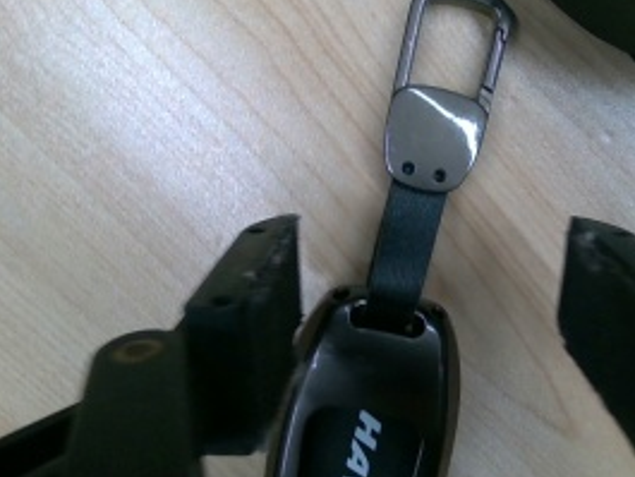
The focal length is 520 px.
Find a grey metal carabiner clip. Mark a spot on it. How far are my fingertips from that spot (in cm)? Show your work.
Where the fingertips would meet: at (430, 277), depth ≈ 11.2 cm
Grey metal carabiner clip: at (437, 118), depth ≈ 10.7 cm
Forward = object depth - fingertip depth = 10.7 - 11.2 = -0.5 cm
Right of the fingertips ≈ 0.1 cm
Down from the fingertips ≈ -3.3 cm
Distance = √(forward² + right² + down²) = √((-0.5)² + 0.1² + (-3.3)²) = 3.3 cm
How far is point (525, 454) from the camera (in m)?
0.133
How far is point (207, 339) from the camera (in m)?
0.068
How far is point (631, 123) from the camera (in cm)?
11.5
